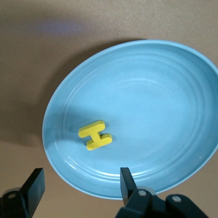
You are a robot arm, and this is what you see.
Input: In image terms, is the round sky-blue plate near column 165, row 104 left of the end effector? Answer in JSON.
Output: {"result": false}
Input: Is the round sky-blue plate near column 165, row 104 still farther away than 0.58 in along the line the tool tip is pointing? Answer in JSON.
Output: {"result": true}
